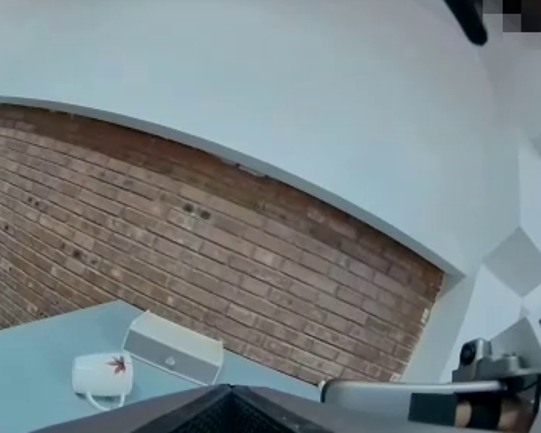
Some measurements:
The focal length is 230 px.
Operator: What's the range from the camera to the cup at pixel 101,375, in centimeters? (Use "NOT_FOUND" if it's out of view.)
Robot: 23.0 centimetres
